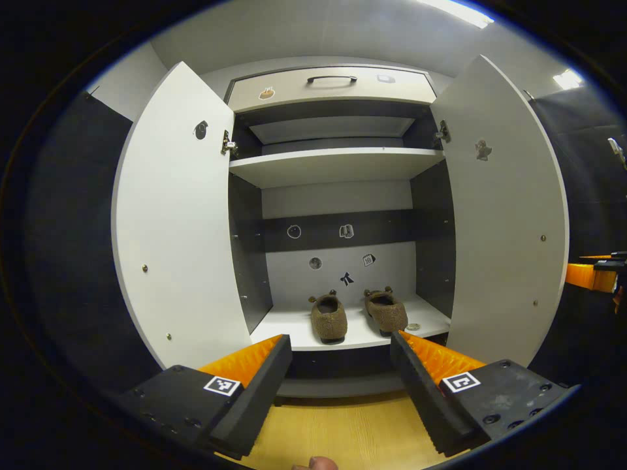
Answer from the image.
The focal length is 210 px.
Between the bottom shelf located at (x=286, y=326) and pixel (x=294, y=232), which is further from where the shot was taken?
Comparing pixel (x=294, y=232) with the bottom shelf located at (x=286, y=326), the object at greater depth is pixel (x=294, y=232).

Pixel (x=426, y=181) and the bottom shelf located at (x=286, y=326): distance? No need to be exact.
Taking depth into account, pixel (x=426, y=181) and the bottom shelf located at (x=286, y=326) are 0.59 m apart.

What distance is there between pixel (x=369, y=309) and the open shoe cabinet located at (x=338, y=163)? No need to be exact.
From pixel (x=369, y=309) to the open shoe cabinet located at (x=338, y=163) it is 0.40 m.

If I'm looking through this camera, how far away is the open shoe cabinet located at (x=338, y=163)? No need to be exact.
The camera is separated from the open shoe cabinet located at (x=338, y=163) by 0.46 m.

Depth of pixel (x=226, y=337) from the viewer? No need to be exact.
Pixel (x=226, y=337) sits 0.32 m from the camera.

